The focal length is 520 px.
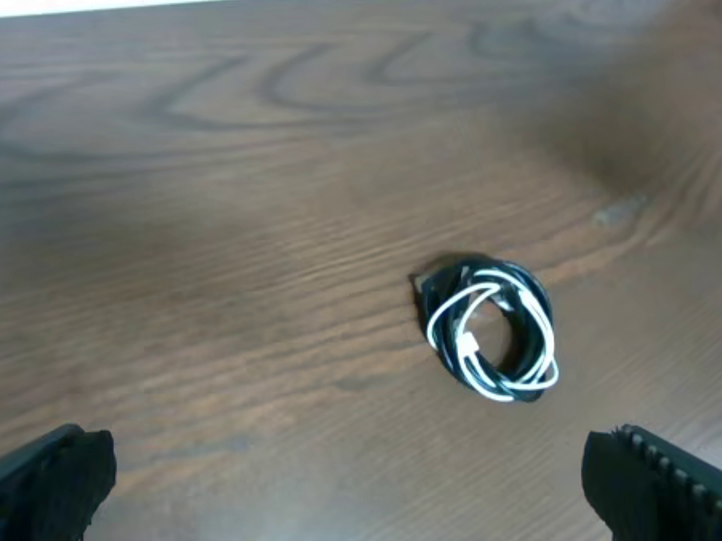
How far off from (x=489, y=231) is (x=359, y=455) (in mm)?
219

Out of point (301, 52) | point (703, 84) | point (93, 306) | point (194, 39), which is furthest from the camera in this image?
point (703, 84)

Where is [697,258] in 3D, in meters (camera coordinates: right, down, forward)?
(0.339, -0.012, 0.526)

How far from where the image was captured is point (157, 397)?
1.005 feet

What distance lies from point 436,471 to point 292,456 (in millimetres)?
99

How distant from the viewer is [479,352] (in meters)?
0.375

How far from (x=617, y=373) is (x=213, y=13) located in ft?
1.488

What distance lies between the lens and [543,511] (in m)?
0.363

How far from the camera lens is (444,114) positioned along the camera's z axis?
0.484m

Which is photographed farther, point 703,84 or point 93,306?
point 703,84

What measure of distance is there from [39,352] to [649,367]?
46.1 centimetres

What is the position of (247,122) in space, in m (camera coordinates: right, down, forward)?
(-0.089, -0.116, 0.405)

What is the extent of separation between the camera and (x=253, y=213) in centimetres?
37.6

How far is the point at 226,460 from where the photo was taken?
30.6 centimetres

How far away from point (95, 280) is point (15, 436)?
9.7 cm

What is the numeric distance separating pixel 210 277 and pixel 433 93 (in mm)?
279

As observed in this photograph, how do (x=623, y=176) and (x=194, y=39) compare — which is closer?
(x=194, y=39)

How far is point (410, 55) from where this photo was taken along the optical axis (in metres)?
0.500

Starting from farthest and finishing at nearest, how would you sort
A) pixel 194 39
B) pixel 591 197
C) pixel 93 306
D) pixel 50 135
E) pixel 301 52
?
pixel 591 197 → pixel 301 52 → pixel 194 39 → pixel 50 135 → pixel 93 306

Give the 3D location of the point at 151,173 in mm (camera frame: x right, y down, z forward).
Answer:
(-147, -68, 361)

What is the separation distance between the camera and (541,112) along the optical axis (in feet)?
1.750

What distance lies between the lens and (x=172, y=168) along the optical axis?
1.207 feet
